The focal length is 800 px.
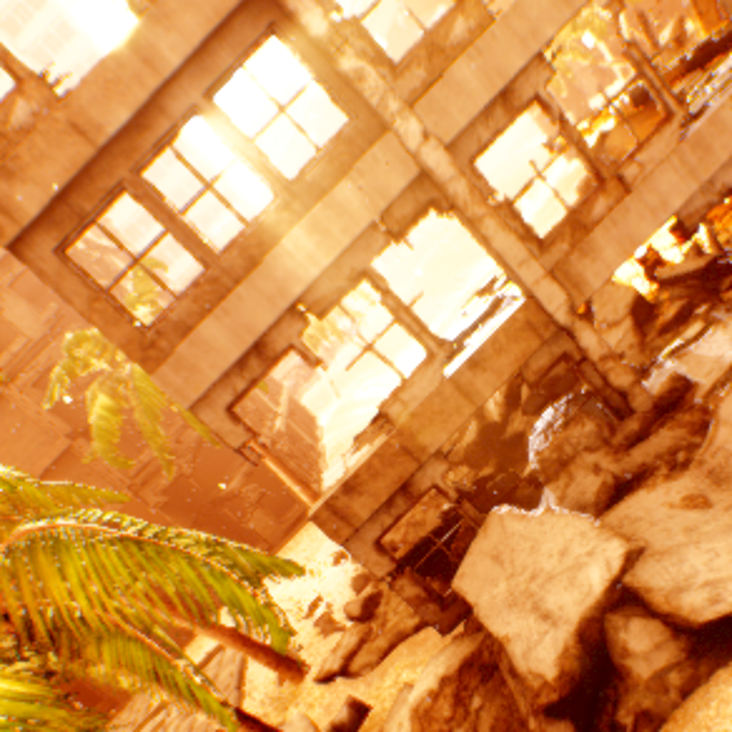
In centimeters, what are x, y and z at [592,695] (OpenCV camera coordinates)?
(294, 427, 954)

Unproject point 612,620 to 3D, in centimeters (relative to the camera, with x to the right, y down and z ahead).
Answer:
(315, 323, 948)

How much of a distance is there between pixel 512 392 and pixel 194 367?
26.9 ft

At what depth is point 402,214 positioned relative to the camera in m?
12.2

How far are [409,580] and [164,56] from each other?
8005 mm

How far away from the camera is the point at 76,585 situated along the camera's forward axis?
6.46m

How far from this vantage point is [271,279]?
12.0 m

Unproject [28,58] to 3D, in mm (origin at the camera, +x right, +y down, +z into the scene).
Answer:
(-27431, -24528, 78779)

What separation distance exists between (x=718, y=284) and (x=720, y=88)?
4503 millimetres

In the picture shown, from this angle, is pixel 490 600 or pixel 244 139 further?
pixel 244 139

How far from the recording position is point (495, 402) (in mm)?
18186

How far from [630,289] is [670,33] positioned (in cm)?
2076

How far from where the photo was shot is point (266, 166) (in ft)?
39.5

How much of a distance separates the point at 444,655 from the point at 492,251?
21.2 feet

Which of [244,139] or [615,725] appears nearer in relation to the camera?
[615,725]

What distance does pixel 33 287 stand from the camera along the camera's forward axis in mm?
42282

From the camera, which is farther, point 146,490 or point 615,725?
point 146,490

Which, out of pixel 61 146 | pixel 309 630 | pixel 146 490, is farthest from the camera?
pixel 146 490

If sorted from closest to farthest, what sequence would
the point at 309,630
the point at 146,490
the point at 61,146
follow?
the point at 61,146 < the point at 309,630 < the point at 146,490

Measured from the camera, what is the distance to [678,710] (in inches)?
343

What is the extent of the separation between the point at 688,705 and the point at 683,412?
16.7 ft

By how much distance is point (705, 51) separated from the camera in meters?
16.6

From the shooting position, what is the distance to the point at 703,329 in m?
14.4
